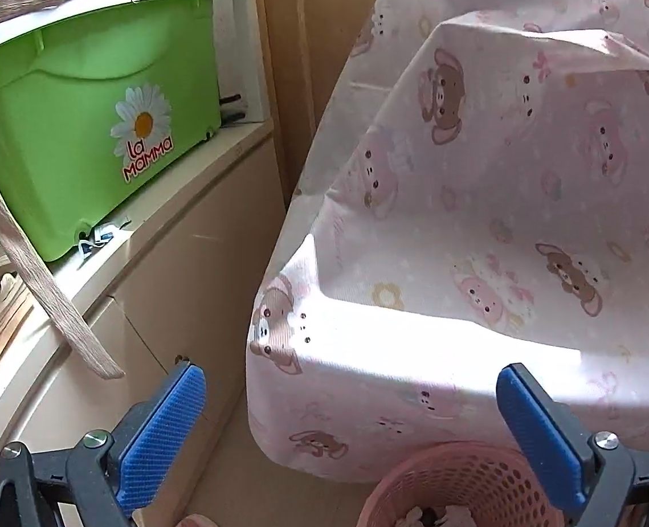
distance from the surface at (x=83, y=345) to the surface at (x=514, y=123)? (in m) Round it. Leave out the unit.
0.47
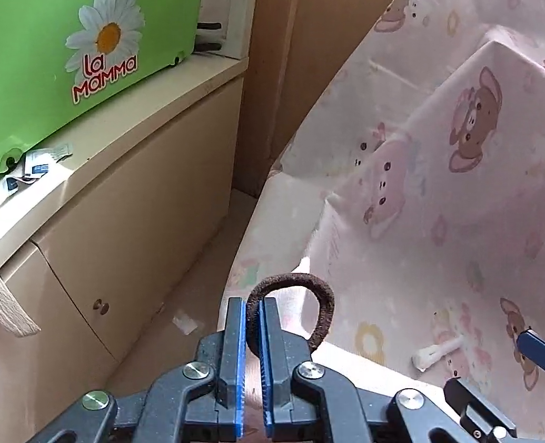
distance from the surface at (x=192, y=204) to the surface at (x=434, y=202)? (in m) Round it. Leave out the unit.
0.40
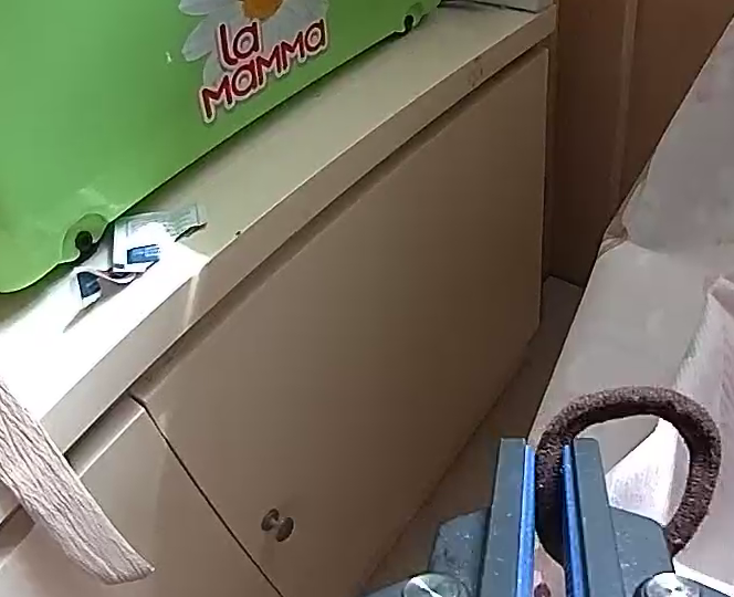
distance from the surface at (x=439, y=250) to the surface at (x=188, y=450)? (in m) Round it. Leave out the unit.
0.24
